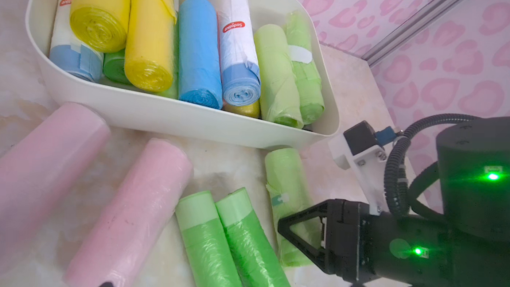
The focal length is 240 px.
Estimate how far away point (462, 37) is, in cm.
55.9
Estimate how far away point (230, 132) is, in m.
0.286
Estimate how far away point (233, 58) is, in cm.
27.9
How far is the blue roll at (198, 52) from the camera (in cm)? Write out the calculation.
Real span ≈ 4.1 cm
Edge pixels: (179, 53), (218, 52)
Span in the image = sqrt((218 - 179)^2 + (53 - 52)^2) = 39 px
Depth = focal length * real span / span in the image = 240 * 4.1 / 39 = 25.2 cm
